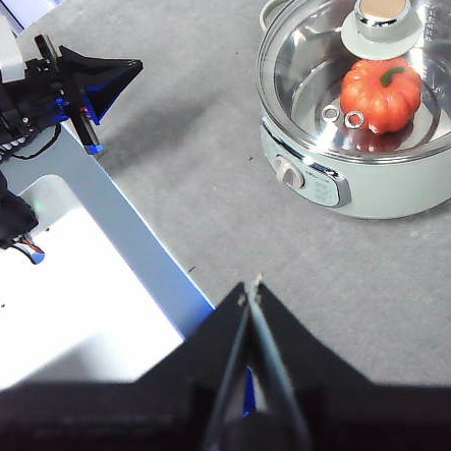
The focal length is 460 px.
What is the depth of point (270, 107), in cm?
44.9
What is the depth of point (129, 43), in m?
0.720
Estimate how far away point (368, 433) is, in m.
0.053
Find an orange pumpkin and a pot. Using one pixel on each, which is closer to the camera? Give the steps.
Orange pumpkin: pixel (381, 89), depth ≈ 45.6 cm
Pot: pixel (360, 173), depth ≈ 41.0 cm
Depths: 41.0 < 45.6
Closer: pot
